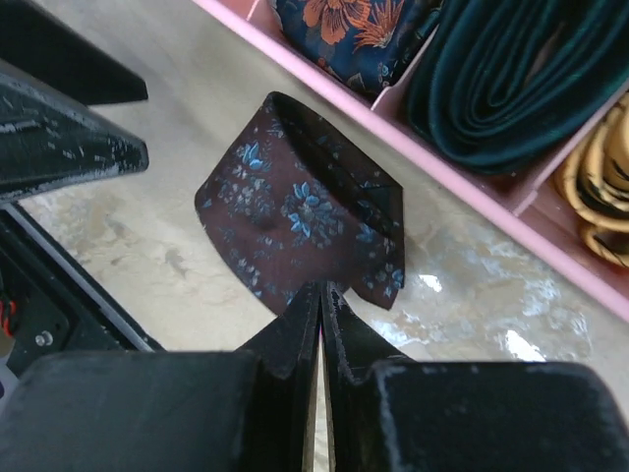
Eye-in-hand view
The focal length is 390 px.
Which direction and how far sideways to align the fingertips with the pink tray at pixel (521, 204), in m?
0.066 m right

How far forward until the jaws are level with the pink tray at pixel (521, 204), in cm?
0.7 cm

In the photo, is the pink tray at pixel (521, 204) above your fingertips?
yes

